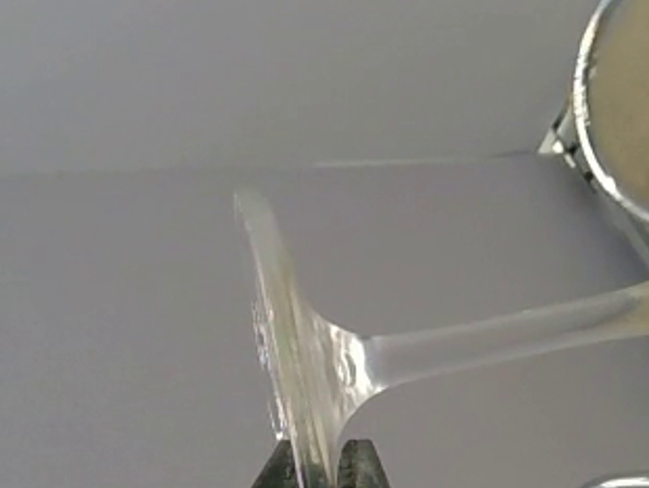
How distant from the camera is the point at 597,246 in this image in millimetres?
656

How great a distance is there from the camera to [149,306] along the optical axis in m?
0.51

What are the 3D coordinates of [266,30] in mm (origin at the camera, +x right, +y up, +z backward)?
(-36, 135, -536)

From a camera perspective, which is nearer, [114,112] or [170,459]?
[170,459]

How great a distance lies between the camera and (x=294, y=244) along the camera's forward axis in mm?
579

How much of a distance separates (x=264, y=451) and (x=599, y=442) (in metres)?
0.23

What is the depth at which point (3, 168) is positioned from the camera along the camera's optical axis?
0.55m

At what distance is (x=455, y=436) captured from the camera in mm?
504

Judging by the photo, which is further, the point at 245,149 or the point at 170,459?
the point at 245,149

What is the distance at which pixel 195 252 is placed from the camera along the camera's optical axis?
55.3 centimetres

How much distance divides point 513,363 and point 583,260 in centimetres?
13.6

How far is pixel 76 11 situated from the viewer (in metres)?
0.49

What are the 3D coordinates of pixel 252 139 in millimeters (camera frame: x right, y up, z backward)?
(-51, 74, -603)

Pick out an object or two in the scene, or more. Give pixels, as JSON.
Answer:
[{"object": "wine glass", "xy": [532, 336]}]

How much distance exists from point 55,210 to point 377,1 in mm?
251

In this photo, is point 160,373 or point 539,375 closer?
point 160,373

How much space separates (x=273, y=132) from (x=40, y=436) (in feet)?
0.89

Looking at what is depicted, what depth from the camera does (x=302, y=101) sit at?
590mm
